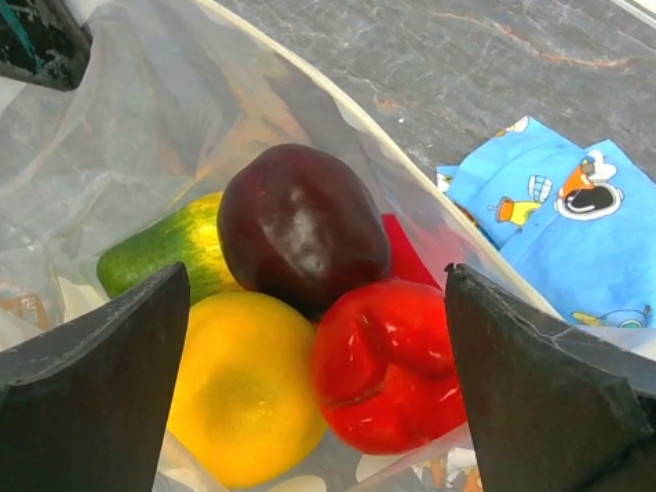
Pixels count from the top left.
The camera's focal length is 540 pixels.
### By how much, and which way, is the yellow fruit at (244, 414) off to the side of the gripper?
left by 26 mm

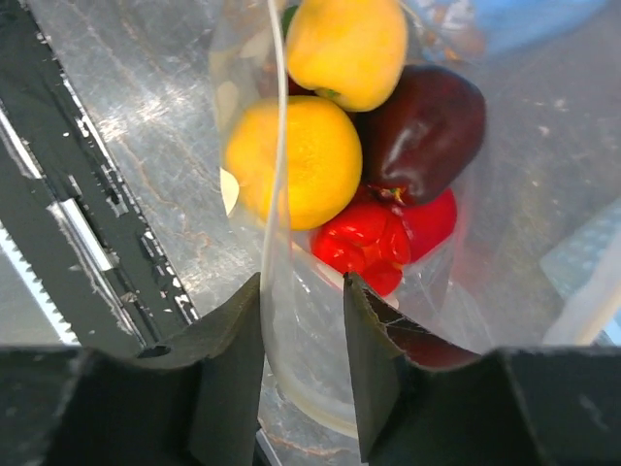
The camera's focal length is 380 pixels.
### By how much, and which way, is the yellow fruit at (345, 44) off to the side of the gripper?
right by 19 mm

